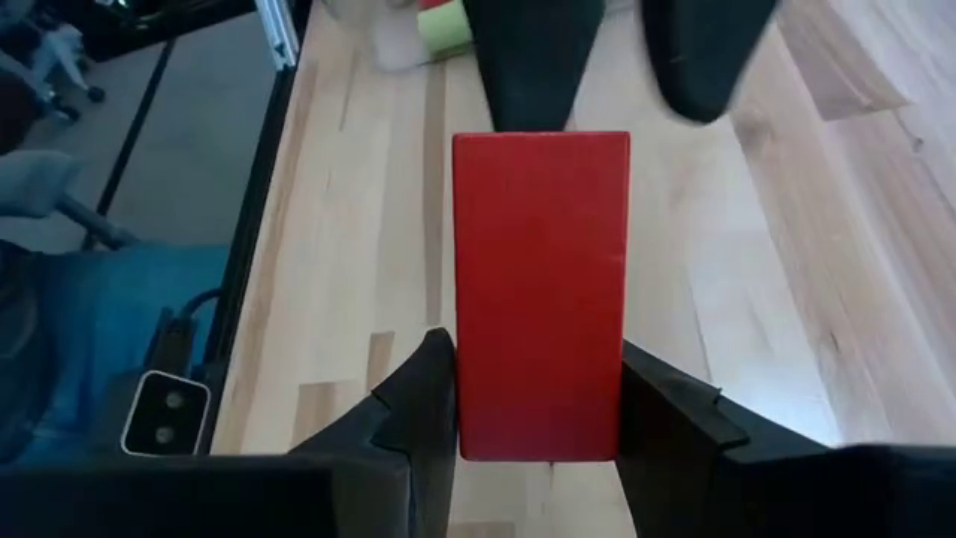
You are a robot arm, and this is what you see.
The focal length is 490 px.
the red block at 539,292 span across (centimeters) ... 2.8
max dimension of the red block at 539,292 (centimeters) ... 5.8
